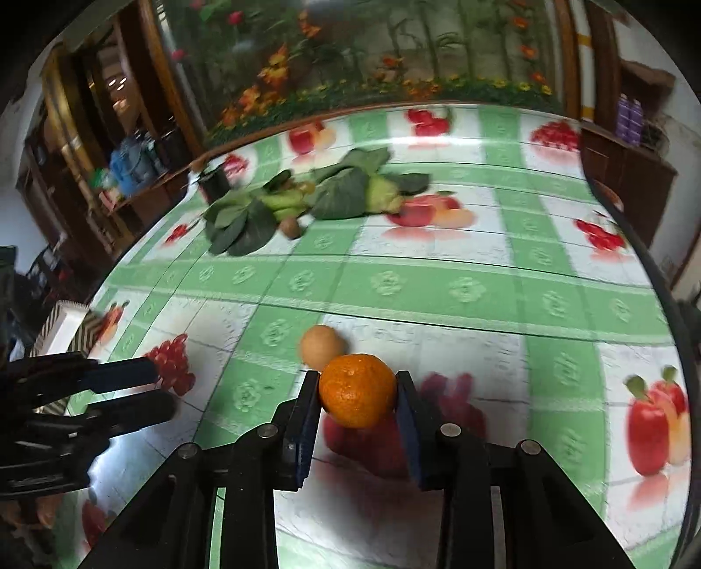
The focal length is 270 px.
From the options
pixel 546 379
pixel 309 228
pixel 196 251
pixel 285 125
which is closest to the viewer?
pixel 546 379

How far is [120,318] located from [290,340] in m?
0.279

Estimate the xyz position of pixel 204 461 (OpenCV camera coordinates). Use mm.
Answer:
(-44, 45, 63)

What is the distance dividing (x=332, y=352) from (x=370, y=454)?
0.063 meters

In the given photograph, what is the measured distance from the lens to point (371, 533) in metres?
0.097

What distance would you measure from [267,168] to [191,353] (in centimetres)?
37.8

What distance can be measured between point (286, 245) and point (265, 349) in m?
0.120

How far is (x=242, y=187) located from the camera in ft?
1.403

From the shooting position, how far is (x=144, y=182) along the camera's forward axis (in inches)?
43.58

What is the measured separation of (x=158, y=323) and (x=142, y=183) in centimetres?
156.3

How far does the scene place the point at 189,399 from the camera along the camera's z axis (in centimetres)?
16.5

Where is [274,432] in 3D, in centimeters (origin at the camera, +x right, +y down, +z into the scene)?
(-2.4, 3.7, 7.6)

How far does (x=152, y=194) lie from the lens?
1.120m

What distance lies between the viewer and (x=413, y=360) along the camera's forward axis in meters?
0.154

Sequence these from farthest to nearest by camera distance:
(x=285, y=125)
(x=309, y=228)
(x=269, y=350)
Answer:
(x=285, y=125) → (x=309, y=228) → (x=269, y=350)

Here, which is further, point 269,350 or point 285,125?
point 285,125

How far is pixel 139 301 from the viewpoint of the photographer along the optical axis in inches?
10.70

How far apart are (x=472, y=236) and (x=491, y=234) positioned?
0.062 ft

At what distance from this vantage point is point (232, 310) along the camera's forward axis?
0.214 meters

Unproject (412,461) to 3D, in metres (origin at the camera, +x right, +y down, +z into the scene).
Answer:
(0.019, 0.047, 0.075)

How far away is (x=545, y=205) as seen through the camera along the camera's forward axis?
227 millimetres

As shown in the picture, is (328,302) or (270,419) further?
(328,302)

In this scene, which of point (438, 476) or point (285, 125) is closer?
point (438, 476)
